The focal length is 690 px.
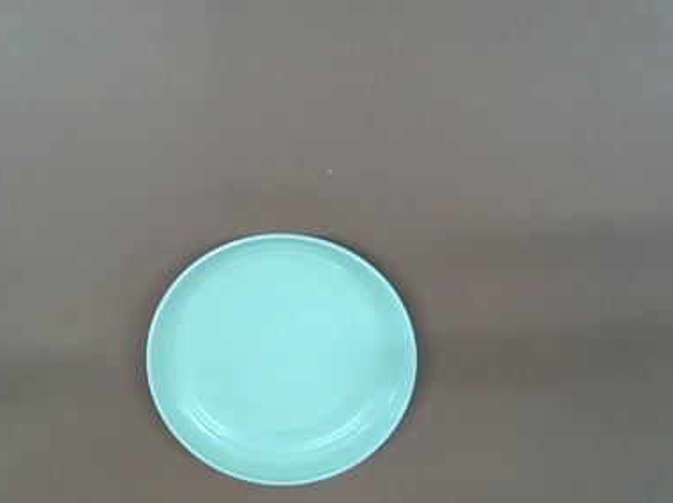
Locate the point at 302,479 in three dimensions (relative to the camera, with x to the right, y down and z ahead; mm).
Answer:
(-26, 176, 519)

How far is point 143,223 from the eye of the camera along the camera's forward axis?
19.55 inches

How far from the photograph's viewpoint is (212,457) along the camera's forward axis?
515 millimetres

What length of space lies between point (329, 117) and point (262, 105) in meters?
0.048

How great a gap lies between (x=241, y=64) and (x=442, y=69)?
13.9 centimetres

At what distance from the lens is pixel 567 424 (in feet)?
1.774

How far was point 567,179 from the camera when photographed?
1.635 feet

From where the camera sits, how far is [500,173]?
496mm

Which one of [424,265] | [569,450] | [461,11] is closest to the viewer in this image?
[461,11]

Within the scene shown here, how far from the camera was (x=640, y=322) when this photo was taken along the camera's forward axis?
20.62 inches

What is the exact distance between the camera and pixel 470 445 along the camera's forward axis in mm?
543

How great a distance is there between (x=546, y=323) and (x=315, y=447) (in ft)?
0.663

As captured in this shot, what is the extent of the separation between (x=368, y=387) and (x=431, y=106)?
0.213 m

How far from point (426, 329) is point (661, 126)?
0.221 m

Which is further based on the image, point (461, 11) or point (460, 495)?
point (460, 495)

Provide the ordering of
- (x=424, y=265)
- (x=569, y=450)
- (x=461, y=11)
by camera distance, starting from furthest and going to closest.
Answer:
(x=569, y=450) > (x=424, y=265) > (x=461, y=11)

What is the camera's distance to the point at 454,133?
489mm

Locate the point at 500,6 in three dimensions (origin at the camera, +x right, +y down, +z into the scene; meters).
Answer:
(0.111, -0.166, 0.472)

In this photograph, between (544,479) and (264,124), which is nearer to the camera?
(264,124)

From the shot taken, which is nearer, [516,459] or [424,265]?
[424,265]

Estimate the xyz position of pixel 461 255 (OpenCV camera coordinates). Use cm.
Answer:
(9.2, 0.3, 50.9)

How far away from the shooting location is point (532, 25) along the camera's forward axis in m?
0.475

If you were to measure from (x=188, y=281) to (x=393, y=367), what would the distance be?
0.540 ft
